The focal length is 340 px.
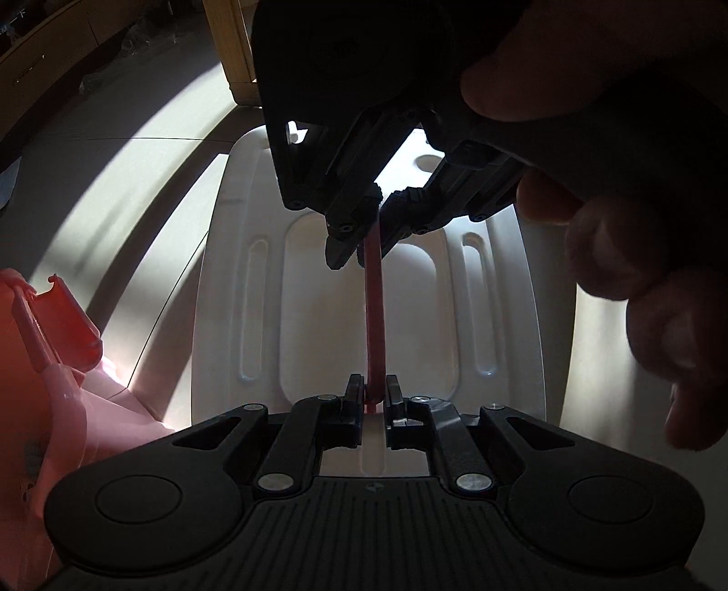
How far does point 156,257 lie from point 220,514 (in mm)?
359

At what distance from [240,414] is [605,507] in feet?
0.30

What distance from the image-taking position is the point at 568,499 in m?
0.05

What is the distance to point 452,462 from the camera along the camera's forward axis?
6.6 centimetres

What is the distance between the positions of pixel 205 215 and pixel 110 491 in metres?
0.36

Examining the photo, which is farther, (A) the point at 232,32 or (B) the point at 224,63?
(B) the point at 224,63

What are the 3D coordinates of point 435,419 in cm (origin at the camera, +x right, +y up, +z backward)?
(1.7, -3.2, -8.8)

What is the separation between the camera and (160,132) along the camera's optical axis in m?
0.43

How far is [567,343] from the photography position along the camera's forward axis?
27.8cm

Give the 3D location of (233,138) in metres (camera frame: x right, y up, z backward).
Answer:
(-0.194, 0.231, -0.402)

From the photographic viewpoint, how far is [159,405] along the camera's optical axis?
25.5cm

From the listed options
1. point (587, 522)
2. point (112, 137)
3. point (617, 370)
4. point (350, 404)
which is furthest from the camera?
point (112, 137)

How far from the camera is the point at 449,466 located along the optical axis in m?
0.07

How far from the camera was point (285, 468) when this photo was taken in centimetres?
6.4

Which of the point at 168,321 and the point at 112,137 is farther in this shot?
the point at 112,137

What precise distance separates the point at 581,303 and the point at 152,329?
0.43 m

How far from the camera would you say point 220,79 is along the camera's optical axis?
1.611 ft
